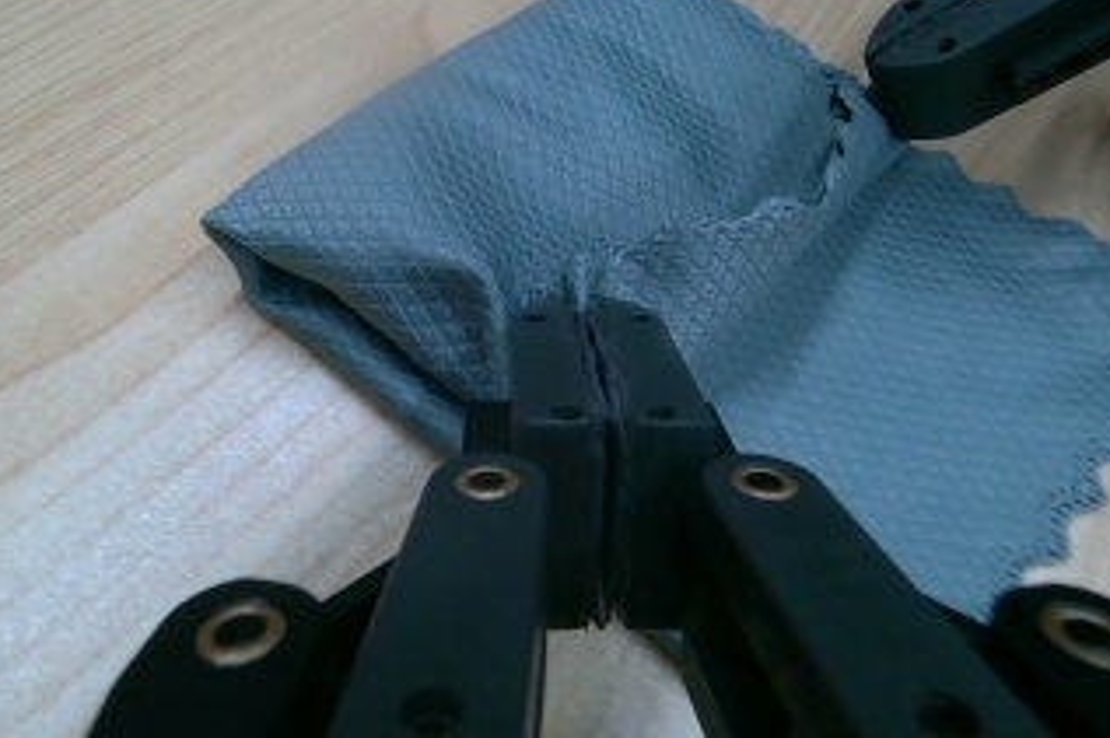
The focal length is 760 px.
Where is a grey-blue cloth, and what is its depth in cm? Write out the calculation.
Location: (625, 152)
Edges: (370, 102), (1079, 506)
Size in pixels = √((1079 − 370)² + (506 − 102)²) = 816 px
Real size ≈ 13.5 cm
Distance from the camera = focal length × real size ÷ size in pixels = 760 × 13.5 ÷ 816 = 12.6 cm
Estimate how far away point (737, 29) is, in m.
0.17
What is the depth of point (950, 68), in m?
0.13
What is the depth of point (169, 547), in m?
0.11
